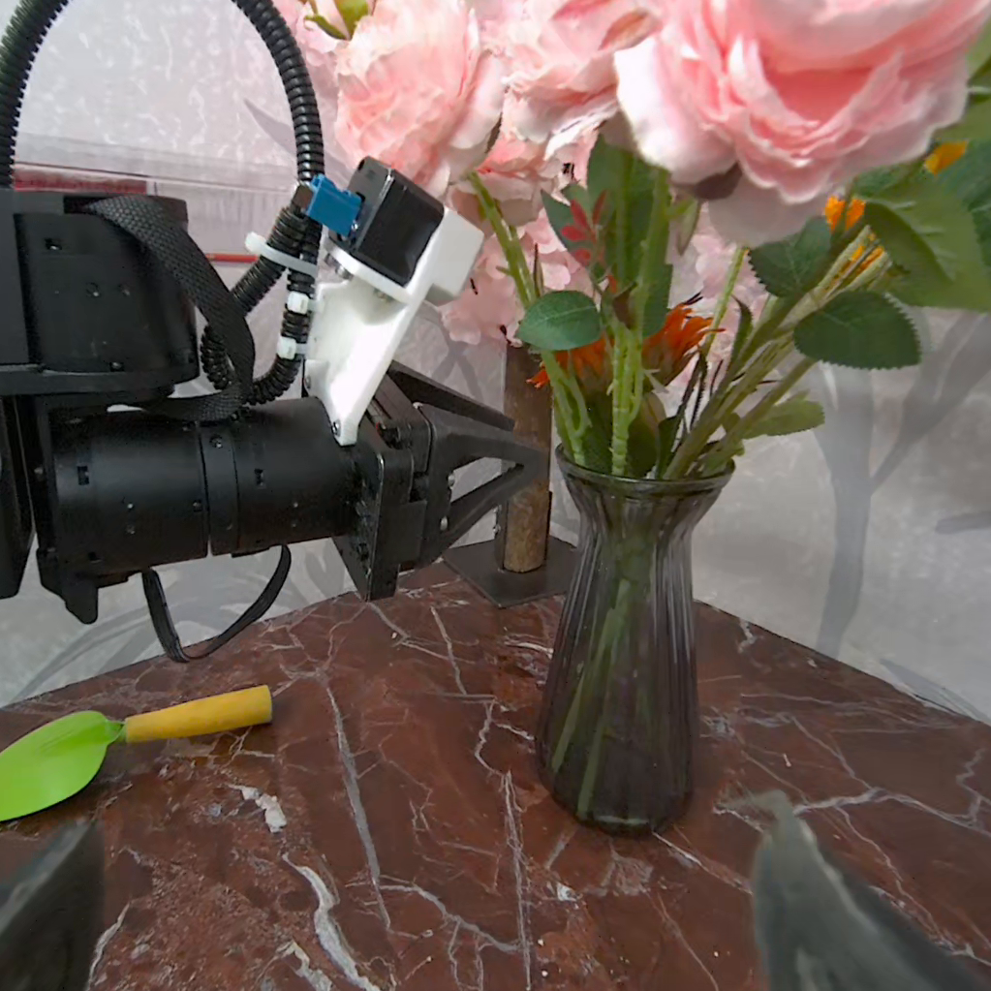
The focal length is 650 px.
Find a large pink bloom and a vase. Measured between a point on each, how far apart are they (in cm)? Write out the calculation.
Large pink bloom: at (805, 60), depth: about 14.4 cm
Vase: at (618, 675), depth: about 38.7 cm
Gap in the image plane: about 19.8 cm
Depth gap = 38.7 - 14.4 = 24.3 cm
Straight-line distance = sqrt(gap in the image plane^2 + depth gap^2) = sqrt(19.8^2 + 24.3^2) = 31.3 cm
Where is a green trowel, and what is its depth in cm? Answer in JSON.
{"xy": [78, 755], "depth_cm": 43.6}
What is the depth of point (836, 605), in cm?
59.1
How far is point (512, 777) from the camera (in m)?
0.45
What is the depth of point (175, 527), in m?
0.23
